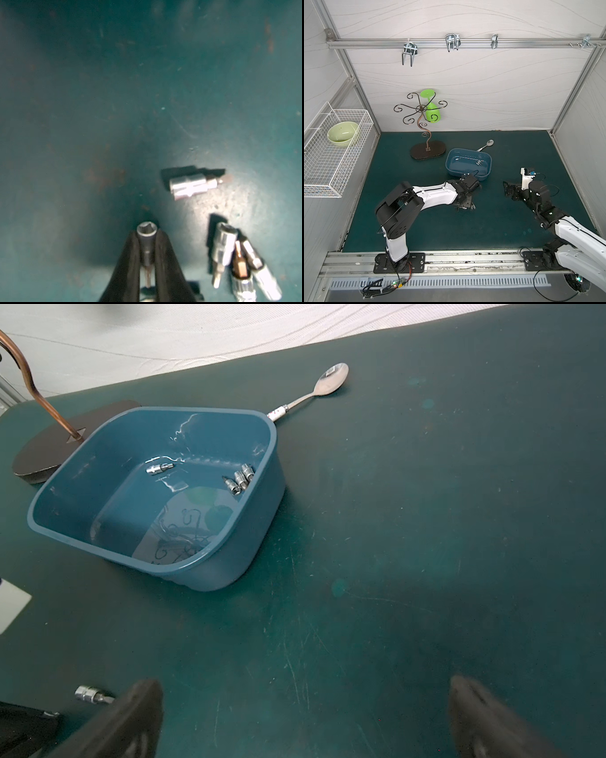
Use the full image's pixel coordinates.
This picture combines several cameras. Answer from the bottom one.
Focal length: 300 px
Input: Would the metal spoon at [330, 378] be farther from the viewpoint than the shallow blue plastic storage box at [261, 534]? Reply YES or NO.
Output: YES
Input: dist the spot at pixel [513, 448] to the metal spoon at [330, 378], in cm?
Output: 22.3
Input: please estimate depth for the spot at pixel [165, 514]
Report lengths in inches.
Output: 13.2
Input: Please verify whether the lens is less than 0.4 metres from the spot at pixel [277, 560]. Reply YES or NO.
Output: YES
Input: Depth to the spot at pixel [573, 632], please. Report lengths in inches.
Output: 7.8
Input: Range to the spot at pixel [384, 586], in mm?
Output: 240
